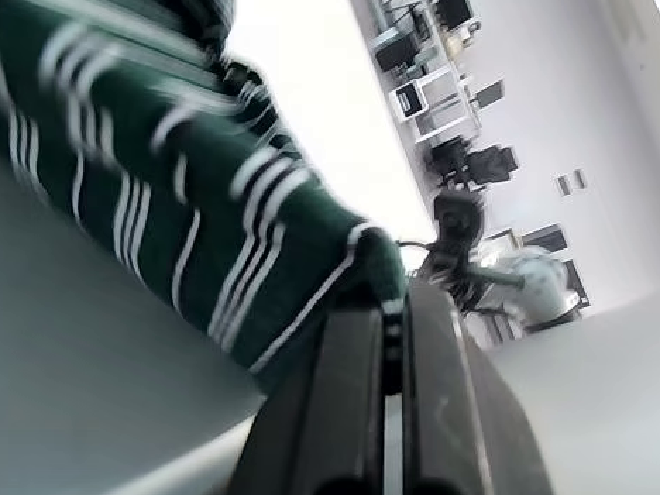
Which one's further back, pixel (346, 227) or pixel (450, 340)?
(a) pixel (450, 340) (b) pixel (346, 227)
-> (b)
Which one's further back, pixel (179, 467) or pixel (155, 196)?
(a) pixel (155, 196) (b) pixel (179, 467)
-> (b)
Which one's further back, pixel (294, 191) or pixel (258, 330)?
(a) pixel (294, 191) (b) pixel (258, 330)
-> (b)
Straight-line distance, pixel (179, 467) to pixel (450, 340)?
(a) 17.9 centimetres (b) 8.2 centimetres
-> (a)
